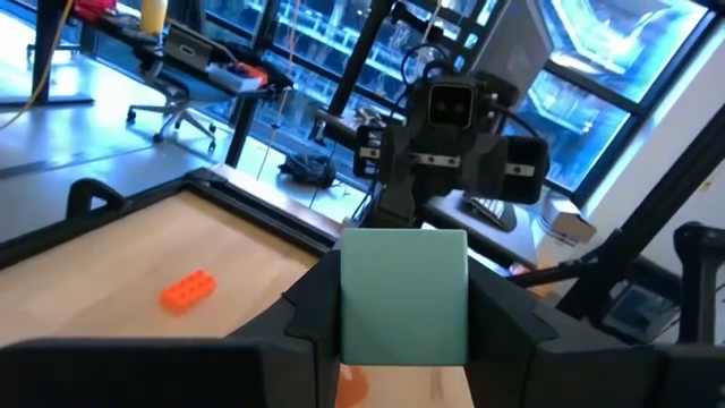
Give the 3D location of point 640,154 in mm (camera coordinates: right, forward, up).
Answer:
(2024, 2671, 389)

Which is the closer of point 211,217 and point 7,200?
point 211,217

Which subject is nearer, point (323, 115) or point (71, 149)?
point (323, 115)

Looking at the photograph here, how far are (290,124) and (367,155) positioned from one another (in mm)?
3236

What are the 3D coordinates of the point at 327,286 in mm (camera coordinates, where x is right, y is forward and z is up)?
(-8, 82, -18)

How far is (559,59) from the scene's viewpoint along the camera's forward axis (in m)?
2.94

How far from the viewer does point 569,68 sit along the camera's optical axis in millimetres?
2941

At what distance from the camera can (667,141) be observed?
2.60 meters

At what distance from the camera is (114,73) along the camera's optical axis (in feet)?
11.76

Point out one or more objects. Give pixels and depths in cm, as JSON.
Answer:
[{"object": "teal block", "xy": [404, 297], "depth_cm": 8.5}]

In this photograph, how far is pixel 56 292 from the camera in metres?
0.41

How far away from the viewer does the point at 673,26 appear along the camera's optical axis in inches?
106.72

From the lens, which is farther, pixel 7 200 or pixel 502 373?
pixel 7 200

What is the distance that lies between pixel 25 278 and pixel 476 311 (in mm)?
519

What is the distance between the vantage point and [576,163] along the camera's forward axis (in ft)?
10.39

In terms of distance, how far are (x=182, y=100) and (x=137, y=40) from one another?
98.1cm

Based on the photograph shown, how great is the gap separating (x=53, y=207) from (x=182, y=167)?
933 millimetres

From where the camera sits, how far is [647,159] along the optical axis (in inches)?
104.84
